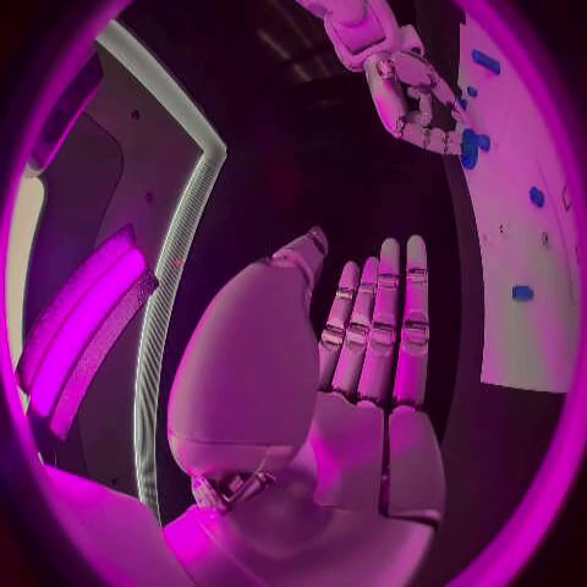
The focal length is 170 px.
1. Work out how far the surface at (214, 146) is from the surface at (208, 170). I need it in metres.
roughly 0.286 metres
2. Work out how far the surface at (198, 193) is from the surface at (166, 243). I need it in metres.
roughly 0.532 metres
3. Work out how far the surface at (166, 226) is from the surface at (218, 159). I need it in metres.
roughly 0.866 metres
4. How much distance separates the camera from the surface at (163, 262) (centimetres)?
Roughly 123.8 centimetres.
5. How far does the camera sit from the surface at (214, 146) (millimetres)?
That's 1507 millimetres.
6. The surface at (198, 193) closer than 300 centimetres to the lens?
Yes
